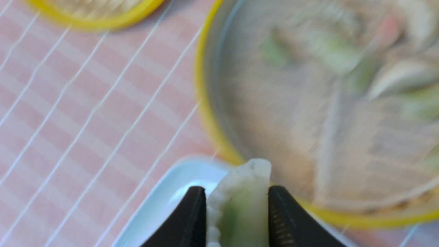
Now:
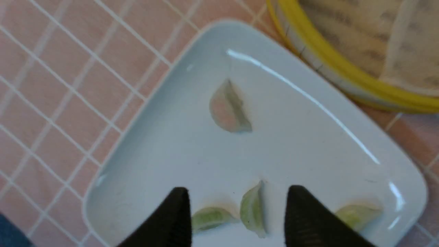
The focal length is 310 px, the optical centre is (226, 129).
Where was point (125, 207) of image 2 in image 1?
out of view
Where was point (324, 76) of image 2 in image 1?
hidden
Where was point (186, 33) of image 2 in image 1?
[159, 169]
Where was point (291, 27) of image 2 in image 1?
hidden
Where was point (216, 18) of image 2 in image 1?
[183, 155]
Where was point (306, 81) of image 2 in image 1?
hidden
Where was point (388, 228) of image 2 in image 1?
out of view
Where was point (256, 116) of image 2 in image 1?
hidden
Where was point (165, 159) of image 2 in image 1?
out of view
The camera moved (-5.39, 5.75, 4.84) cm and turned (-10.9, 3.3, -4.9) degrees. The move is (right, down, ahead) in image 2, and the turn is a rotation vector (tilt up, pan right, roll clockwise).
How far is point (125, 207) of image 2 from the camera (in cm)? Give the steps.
Match in image 1: out of view, so can't triangulate
Estimated depth ≈ 29.6 cm
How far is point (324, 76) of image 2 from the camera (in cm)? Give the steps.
Match in image 1: hidden, so can't triangulate
Estimated depth ≈ 24.5 cm
